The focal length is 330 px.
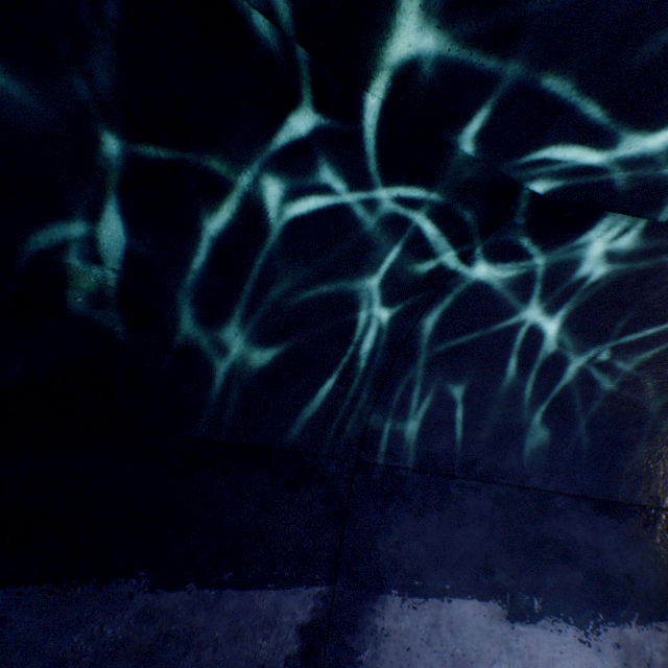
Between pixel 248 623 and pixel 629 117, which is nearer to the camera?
pixel 629 117

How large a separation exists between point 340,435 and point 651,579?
3.03 meters

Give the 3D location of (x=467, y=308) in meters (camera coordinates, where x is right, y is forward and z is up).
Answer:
(0.99, 2.47, 0.19)

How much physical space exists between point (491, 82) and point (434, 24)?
30cm

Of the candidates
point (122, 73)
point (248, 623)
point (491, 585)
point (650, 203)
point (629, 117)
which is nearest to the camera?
point (629, 117)

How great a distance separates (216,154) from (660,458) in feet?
13.9

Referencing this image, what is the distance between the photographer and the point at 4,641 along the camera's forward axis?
71.5 inches

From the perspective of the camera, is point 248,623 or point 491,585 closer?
point 248,623

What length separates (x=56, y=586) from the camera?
196 cm

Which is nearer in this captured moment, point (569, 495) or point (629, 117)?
point (629, 117)

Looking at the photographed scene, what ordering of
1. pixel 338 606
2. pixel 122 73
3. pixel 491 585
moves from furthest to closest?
pixel 491 585
pixel 338 606
pixel 122 73

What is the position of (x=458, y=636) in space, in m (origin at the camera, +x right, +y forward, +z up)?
(1.01, 2.69, -2.44)

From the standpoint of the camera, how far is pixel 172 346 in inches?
86.3

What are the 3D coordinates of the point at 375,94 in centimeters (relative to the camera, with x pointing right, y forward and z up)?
(17, 136, 97)

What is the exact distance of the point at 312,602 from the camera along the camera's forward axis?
2.56 m

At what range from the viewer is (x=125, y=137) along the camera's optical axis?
5.07ft

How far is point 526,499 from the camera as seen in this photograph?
9.74 feet

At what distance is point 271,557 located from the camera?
2.49m

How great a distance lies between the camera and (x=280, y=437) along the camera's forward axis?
8.46 feet

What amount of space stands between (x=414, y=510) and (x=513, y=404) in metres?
1.24

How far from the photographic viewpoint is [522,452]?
297 centimetres

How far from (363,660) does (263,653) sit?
786mm

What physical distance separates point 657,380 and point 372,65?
3.23m
